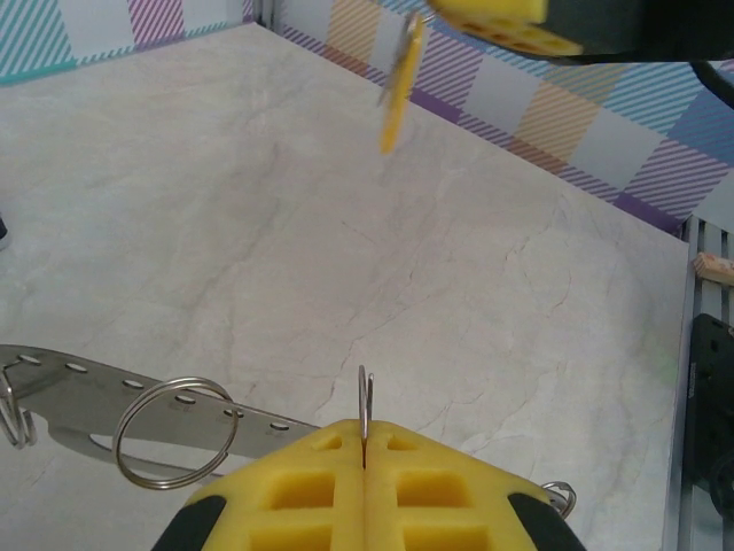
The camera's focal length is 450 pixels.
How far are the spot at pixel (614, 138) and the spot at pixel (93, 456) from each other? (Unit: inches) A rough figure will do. ~27 inches.
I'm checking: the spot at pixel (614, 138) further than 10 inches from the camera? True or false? True.
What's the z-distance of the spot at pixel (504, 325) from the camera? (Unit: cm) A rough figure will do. ~39 centimeters.
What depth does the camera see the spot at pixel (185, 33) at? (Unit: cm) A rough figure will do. ~66 centimeters.
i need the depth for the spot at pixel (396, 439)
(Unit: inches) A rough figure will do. ~3 inches.
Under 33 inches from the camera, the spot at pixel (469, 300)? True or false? True.
